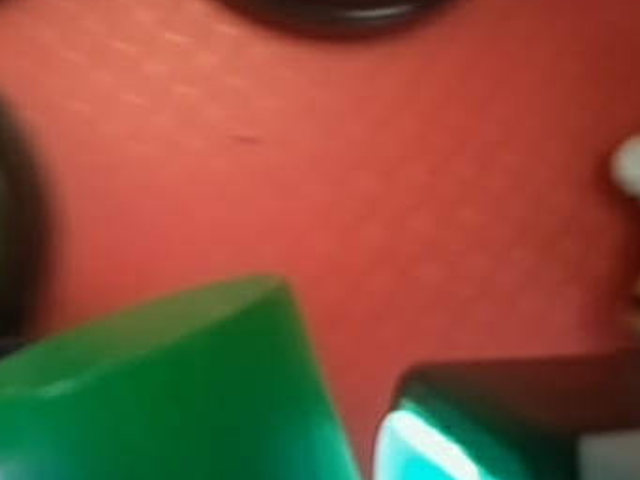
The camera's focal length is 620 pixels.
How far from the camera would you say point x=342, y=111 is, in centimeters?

14.2 centimeters

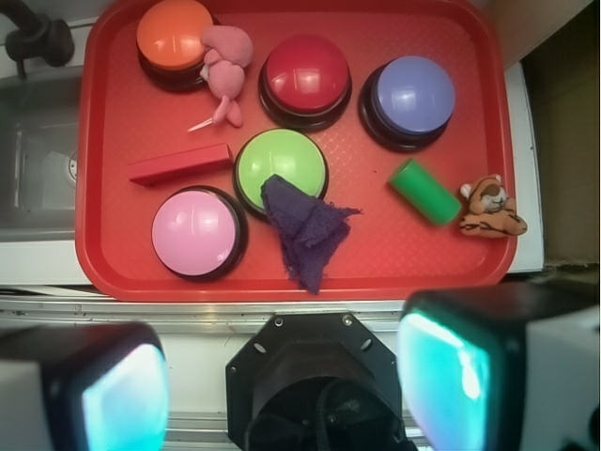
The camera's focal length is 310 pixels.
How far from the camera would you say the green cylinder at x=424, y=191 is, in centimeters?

26.6 centimeters

